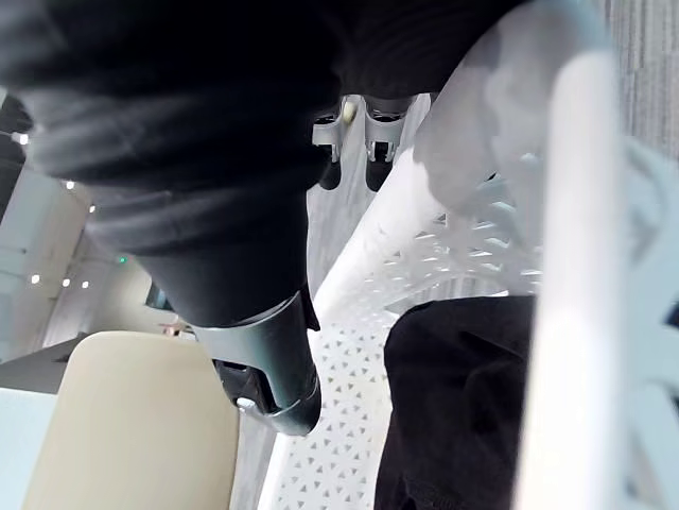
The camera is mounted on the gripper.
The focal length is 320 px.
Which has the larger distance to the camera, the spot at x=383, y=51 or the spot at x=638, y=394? the spot at x=638, y=394
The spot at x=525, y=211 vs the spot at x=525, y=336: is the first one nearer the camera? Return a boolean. true
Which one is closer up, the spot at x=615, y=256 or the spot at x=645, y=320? the spot at x=615, y=256
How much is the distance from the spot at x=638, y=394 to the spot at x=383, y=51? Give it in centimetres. ~10.4 centimetres
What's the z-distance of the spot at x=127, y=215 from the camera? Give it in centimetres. ~5.1 centimetres
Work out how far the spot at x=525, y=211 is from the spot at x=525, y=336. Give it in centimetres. ~5.0 centimetres
